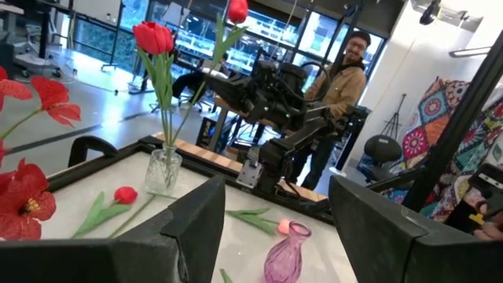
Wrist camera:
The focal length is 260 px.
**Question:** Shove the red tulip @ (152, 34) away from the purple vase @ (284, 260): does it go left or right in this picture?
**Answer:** left

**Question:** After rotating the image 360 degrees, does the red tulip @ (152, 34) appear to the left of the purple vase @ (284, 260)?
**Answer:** yes

